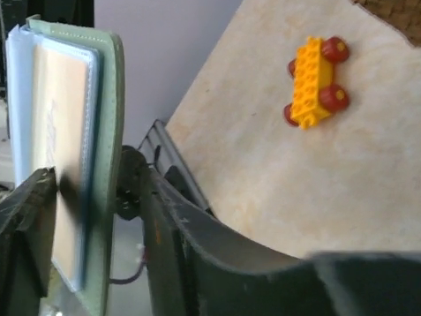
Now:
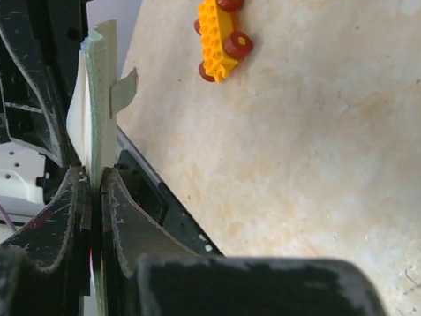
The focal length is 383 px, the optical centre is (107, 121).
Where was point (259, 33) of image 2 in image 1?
[361, 92]
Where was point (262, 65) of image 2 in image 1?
[356, 125]
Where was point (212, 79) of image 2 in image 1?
[295, 124]
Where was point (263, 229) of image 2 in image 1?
hidden
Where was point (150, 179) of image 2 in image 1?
[197, 203]
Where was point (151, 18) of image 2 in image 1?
[234, 45]
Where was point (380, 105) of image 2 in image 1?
out of view
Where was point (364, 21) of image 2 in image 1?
out of view
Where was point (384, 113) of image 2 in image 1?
out of view
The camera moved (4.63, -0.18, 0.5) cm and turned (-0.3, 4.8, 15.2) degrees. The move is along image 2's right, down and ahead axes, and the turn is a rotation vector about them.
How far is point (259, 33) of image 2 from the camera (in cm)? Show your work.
Same point in image 1: (361, 92)
Lens distortion: small
Corrected for the turn = (361, 92) rotated by (0.3, -4.8, -15.2) degrees = (302, 33)
Shift in x = 302 − 259 = 43 px
Pixels from centre = 302 − 107 = 195 px
Depth = (focal length × move right − pixels from centre × move ahead) ÷ shift = (383 × 4.63 − 195 × 0.5) ÷ 43 = (1773.29 − 97.5) ÷ 43 = 1675.79 ÷ 43 = 39.0 cm
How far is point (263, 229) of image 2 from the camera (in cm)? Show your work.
Same point in image 1: hidden, so can't triangulate
Depth by eye ≈ 32.8 cm
